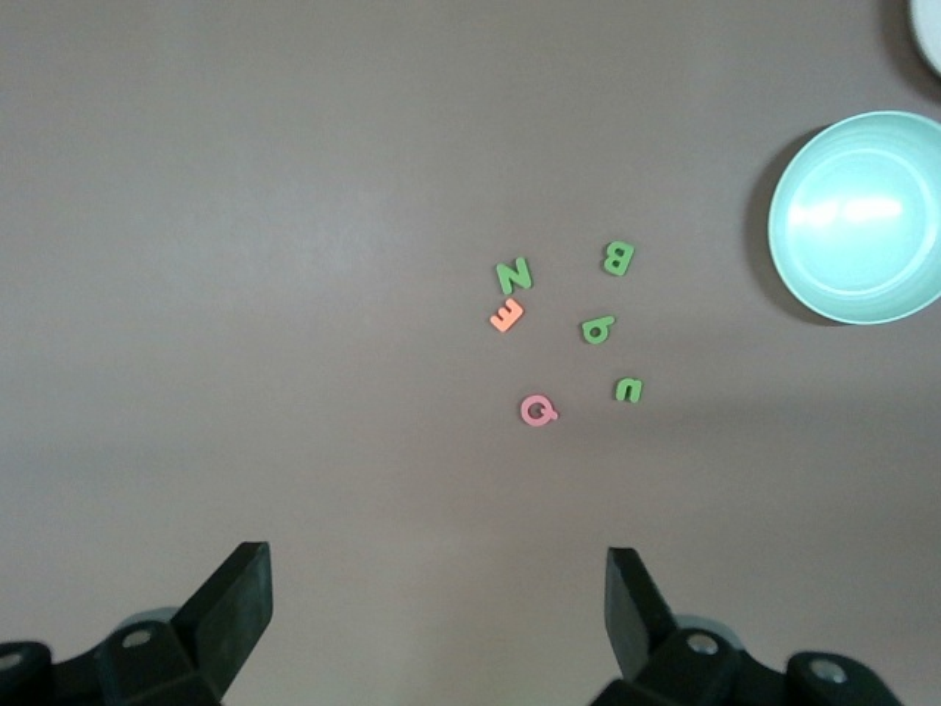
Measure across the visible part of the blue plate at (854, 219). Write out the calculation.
Real size ≈ 19.5 cm
Edge pixels: (854, 116), (854, 322)
Size in the image = 322 − 116 = 206 px
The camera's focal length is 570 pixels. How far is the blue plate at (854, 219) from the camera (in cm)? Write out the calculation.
Distance = focal length × real size ÷ size in the image = 570 × 19.5 ÷ 206 = 54.0 cm
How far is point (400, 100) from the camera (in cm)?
56.3
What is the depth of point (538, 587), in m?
0.632
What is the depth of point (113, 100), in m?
0.572
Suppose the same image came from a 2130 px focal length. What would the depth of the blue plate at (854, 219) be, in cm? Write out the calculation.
Distance = focal length × real size ÷ size in the image = 2130 × 19.5 ÷ 206 = 201.6 cm
